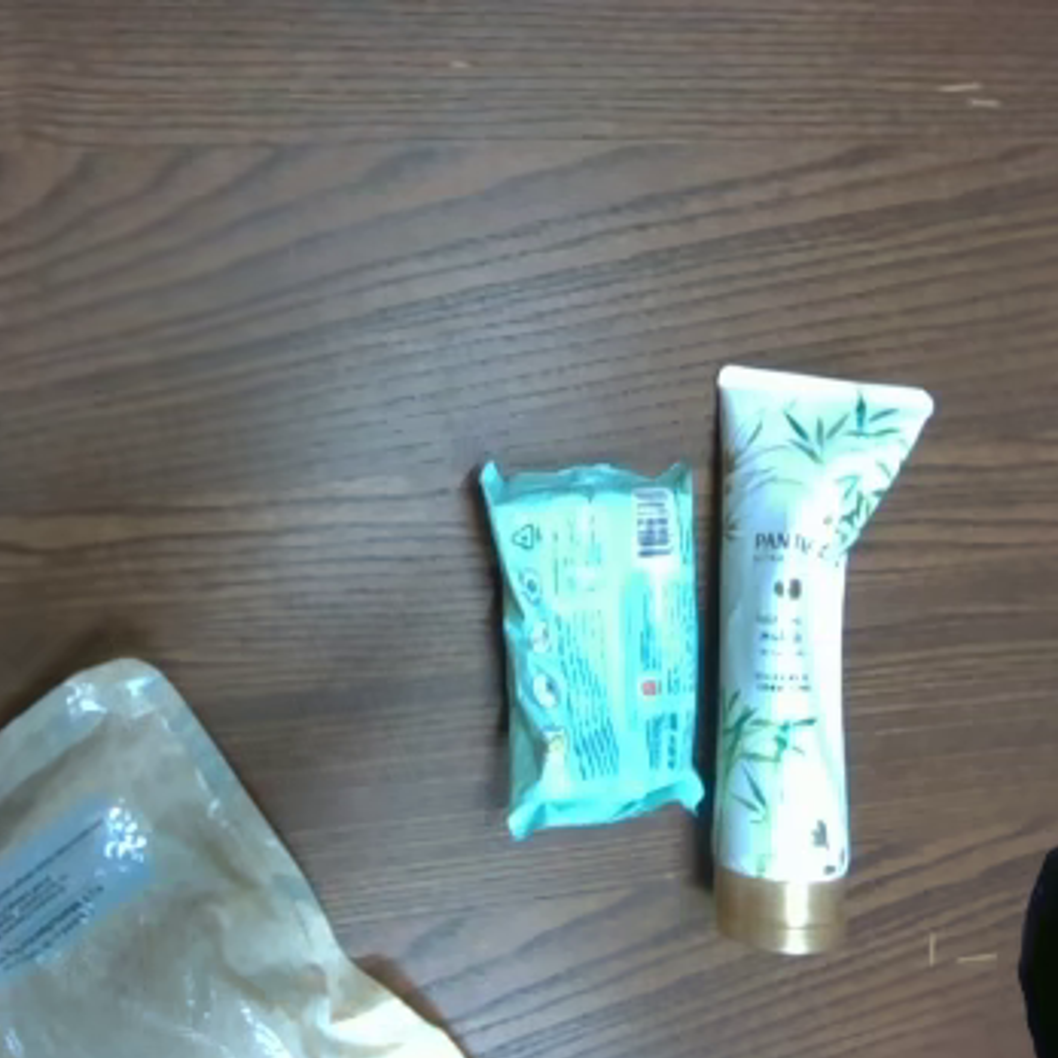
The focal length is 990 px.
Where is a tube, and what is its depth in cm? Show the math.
Position in the image: (821, 437)
Edges: (756, 946), (826, 380)
Size in pixels = √((826 - 756)² + (946 - 380)²) = 570 px
Actual size ≈ 20.8 cm
Distance = focal length · actual size / size in pixels = 990 · 20.8 / 570 = 36.1 cm
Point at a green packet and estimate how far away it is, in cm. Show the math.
Position in the image: (589, 522)
Edges: (584, 469), (612, 818)
Size in pixels = √((612 - 584)² + (818 - 469)²) = 350 px
Actual size ≈ 12.5 cm
Distance = focal length · actual size / size in pixels = 990 · 12.5 / 350 = 35.4 cm
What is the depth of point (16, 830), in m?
0.313
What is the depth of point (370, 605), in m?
0.357
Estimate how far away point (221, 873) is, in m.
0.330
